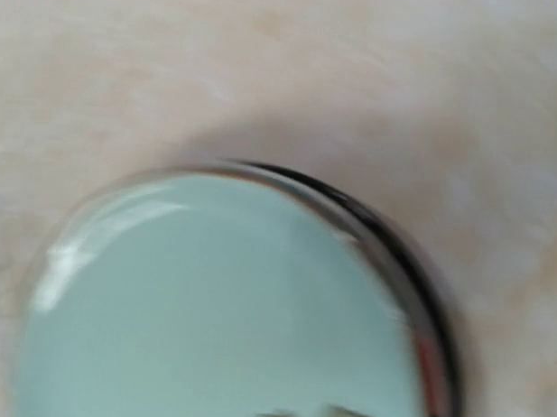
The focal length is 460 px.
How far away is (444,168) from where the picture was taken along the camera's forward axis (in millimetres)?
214

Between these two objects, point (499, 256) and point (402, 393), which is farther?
point (499, 256)

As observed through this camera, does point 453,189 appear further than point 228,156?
No

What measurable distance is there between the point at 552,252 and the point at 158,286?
0.565 ft

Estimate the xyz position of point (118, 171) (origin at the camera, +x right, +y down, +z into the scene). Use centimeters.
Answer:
(-10.1, -2.4, 28.1)

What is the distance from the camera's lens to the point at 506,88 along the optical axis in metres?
0.210

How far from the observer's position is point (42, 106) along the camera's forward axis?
32.2cm

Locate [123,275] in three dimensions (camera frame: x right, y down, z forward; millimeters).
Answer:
(-65, 28, 187)

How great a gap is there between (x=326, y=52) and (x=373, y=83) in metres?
0.034

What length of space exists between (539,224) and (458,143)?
0.054m

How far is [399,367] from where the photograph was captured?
14.9 centimetres

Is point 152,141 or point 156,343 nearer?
point 156,343

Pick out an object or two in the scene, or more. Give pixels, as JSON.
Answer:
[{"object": "plate", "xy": [217, 308]}]

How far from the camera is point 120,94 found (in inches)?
11.60

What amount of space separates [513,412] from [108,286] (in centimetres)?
18.6

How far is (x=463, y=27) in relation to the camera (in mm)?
224

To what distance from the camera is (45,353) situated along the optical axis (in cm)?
19.7

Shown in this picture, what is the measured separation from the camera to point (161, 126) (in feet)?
0.907
